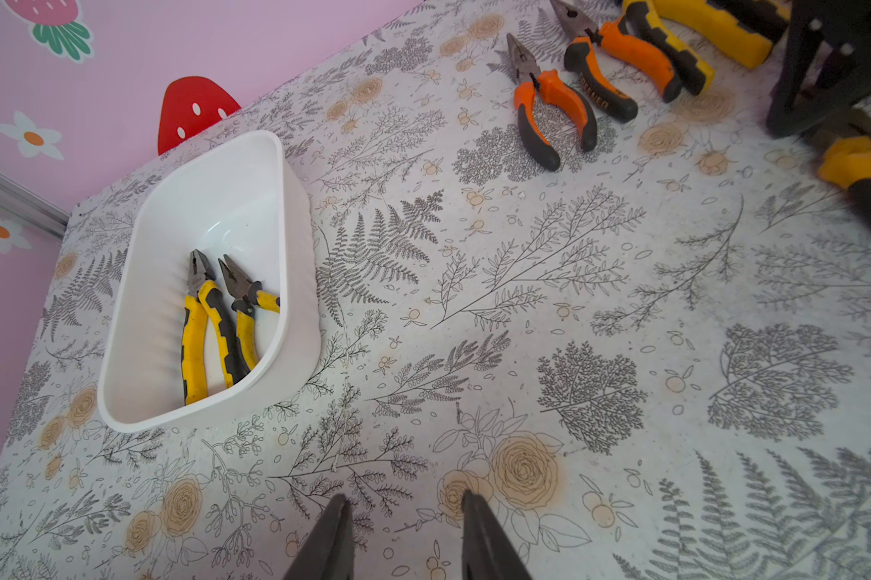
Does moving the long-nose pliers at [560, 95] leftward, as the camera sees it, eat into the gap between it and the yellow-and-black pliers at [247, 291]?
Yes
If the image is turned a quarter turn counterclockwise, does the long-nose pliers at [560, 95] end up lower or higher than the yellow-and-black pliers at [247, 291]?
Higher
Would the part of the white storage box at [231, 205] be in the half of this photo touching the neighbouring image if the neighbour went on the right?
No
